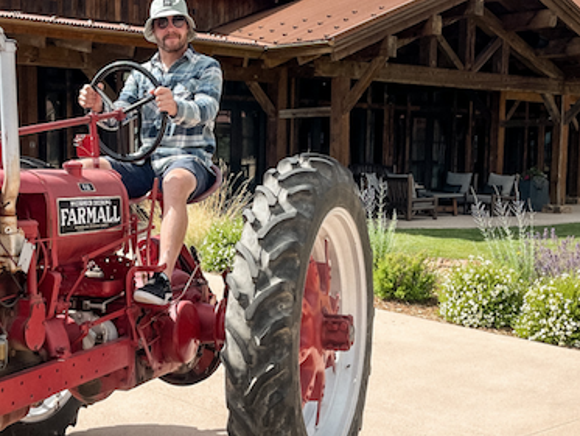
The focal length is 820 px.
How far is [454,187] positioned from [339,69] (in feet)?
20.8

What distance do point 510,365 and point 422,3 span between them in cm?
743

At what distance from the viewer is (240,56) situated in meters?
11.9

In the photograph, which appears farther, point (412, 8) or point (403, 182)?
point (403, 182)

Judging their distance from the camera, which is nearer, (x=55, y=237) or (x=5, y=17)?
(x=55, y=237)

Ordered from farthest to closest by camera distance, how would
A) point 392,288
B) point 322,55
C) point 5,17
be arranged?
point 322,55 → point 5,17 → point 392,288

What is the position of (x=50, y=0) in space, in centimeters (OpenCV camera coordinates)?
(-360, -327, 1192)

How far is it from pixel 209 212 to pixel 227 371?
20.7ft

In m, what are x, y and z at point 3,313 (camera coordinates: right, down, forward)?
(-0.87, 0.29, 2.42)

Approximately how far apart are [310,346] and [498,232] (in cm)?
839

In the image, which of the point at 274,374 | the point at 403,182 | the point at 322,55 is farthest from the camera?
the point at 403,182

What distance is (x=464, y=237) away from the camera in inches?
450

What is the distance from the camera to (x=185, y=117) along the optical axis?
3008 mm

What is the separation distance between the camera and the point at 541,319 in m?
6.03

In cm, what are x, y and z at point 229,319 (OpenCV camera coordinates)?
(-20, 34, 272)

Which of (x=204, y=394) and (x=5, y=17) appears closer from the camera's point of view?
(x=204, y=394)

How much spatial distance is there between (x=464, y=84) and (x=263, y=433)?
11.9 metres

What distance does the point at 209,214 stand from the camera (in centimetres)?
887

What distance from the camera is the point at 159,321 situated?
303cm

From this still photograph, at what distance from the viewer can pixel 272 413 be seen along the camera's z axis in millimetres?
2684

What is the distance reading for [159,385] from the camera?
462 centimetres

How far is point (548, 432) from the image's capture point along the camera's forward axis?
4017 millimetres

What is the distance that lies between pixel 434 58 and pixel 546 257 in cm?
699
